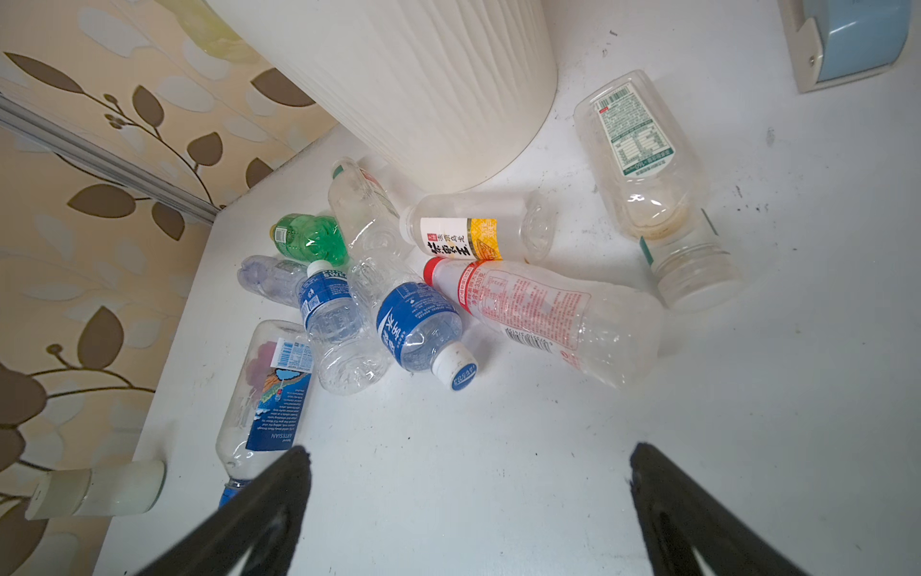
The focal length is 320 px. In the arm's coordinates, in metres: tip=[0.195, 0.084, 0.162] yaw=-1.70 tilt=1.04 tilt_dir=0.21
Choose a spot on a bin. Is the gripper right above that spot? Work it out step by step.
Bin: at (423, 90)
Going straight down, the gripper lands at: (586, 461)
Error right in the picture ~ -0.057 m
Error up in the picture ~ 0.245 m
Picture right, in the arm's axes = (cos(yaw), sin(yaw)) = (cos(-1.70), sin(-1.70)) = (-0.129, -0.992)
Picture up, in the arm's axes = (-sin(yaw), cos(yaw)) = (0.992, -0.129)
Move = error right * picture right + error up * picture up = -0.057 * (-0.129, -0.992) + 0.245 * (0.992, -0.129) = (0.250, 0.025) m
Goal = tip + move = (0.195, 0.084) + (0.250, 0.025) = (0.445, 0.109) m
Length of the move = sqrt(0.250**2 + 0.025**2) = 0.251 m
Lined up (within 0.02 m)? 0.251 >= 0.02, so no
